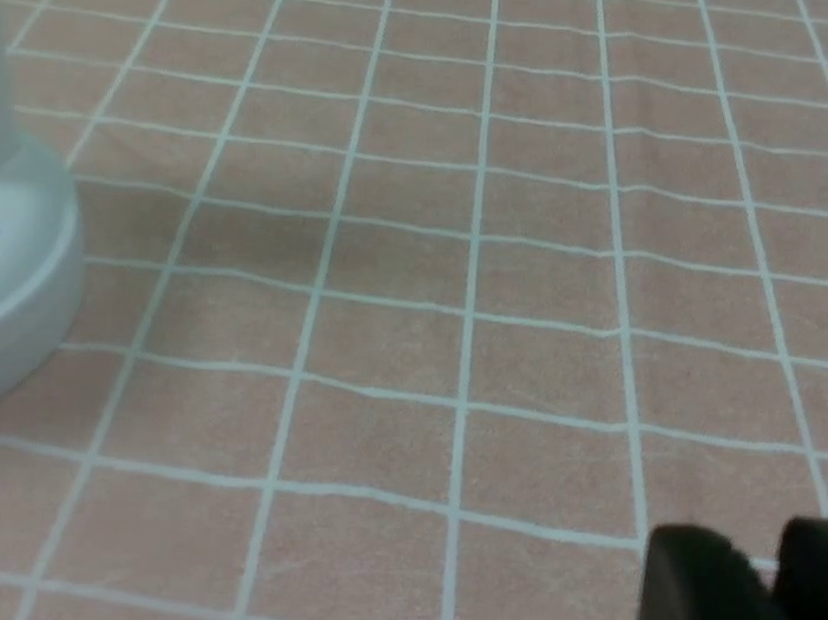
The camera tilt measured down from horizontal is 42 deg.
